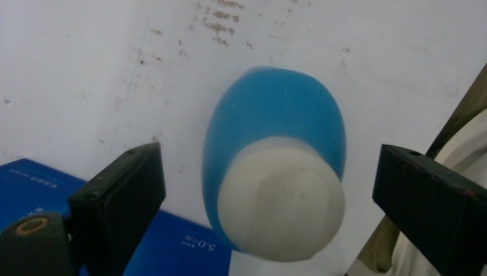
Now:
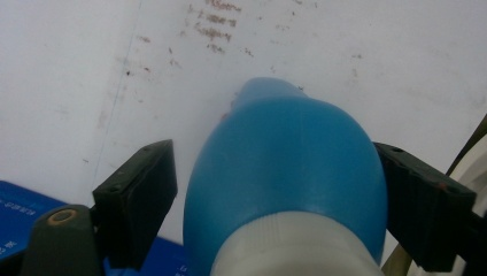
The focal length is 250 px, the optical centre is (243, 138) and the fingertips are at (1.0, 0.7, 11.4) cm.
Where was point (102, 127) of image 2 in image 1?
[117, 110]
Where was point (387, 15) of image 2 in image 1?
[372, 14]
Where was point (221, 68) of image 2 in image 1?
[224, 58]
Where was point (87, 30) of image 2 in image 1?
[106, 23]
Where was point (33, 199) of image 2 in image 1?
[54, 175]
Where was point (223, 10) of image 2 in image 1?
[227, 7]
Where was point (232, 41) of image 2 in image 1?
[235, 35]
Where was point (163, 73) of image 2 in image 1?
[173, 62]
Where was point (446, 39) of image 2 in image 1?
[423, 36]
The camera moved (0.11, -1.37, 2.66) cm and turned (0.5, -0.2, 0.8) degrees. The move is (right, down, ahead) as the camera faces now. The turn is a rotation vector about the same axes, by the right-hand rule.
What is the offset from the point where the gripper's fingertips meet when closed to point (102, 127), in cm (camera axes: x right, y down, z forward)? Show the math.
Match in image 1: (117, 110)
Lens distortion: small
Corrected for the turn = (117, 110) rotated by (-0.5, 0.2, -0.8) degrees = (118, 114)
Disparity in x = 118 - 102 = 16 px
Pixels from centre = 118 - 243 = -125 px
Depth = (focal length * move right - pixels from centre * move ahead) / disparity = (250 * 0.11 - (-125) * 2.66) / 16 = (27.5 - (-332.5)) / 16 = 360 / 16 = 22.5 cm
Right of the camera: about -12.8 cm
Down from the camera: about -1.1 cm
Offset = (right, down, depth) - fingertips = (-12.8, -1.1, 22.5) - (1.0, 0.7, 11.4) = (-13.8, -1.8, 11.1) cm
Between the fingers? no
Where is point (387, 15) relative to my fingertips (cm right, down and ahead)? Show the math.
Match in image 1: (372, 14)
Lens distortion: small
Corrected for the turn = (372, 14) rotated by (-0.5, 0.2, -0.8) degrees = (371, 15)
Disparity in x = 371 - 387 = -16 px
Pixels from centre = 371 - 243 = 128 px
Depth = (focal length * move right - pixels from centre * move ahead) / disparity = (250 * 0.11 - 128 * 2.66) / (-16) = (27.5 - 340.48) / (-16) = -312.98 / (-16) = 19.6 cm
Right of the camera: about 11.5 cm
Down from the camera: about -9.7 cm
Offset = (right, down, depth) - fingertips = (11.5, -9.7, 19.6) - (1.0, 0.7, 11.4) = (10.5, -10.4, 8.2) cm
Between the fingers? no
